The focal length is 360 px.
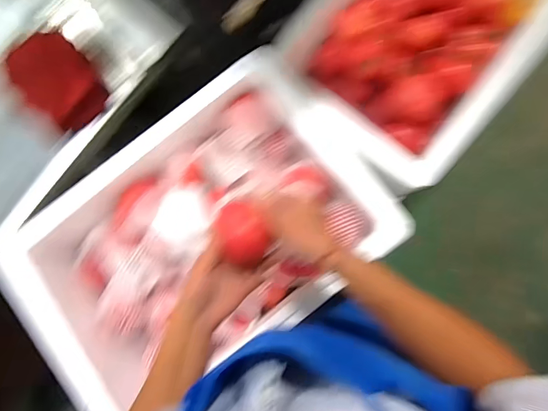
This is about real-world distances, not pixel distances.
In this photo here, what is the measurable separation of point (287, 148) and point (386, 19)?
368 mm

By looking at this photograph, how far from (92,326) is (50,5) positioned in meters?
0.527

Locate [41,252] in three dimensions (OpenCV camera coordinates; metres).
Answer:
(-0.344, 0.069, 0.537)

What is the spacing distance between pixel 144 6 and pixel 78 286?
48.4 cm

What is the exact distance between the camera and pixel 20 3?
1.839 ft

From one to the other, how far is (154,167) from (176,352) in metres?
0.295

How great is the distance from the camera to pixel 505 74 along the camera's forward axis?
23.25 inches

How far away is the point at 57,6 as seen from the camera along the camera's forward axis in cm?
58.5

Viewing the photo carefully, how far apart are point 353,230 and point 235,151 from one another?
228 mm

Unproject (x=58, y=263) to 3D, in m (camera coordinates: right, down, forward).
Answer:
(-0.341, 0.092, 0.574)

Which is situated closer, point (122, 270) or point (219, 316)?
point (219, 316)

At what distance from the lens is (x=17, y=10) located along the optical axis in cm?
55.7

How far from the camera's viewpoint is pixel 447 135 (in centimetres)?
59.6

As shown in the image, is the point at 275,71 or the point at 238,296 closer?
the point at 238,296

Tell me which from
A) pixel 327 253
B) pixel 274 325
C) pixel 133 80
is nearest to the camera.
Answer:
pixel 327 253

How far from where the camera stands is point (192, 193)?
586 mm

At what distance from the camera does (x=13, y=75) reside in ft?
1.839

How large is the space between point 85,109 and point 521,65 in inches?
27.96

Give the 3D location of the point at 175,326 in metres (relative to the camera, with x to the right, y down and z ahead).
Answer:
(-0.105, 0.129, 0.392)

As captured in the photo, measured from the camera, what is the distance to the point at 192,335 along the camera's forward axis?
397mm

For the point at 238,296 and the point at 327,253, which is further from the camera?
the point at 238,296

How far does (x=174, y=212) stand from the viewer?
1.913 feet

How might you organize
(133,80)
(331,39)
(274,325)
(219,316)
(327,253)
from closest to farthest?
(327,253)
(219,316)
(274,325)
(133,80)
(331,39)
